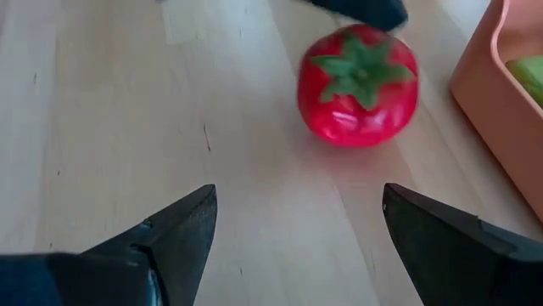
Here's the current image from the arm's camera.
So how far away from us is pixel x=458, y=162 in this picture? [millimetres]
175
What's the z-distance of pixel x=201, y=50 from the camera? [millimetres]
225
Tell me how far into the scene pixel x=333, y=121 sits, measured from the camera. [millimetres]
140
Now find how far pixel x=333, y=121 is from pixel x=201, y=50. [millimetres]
140
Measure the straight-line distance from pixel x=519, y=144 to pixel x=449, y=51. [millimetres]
100
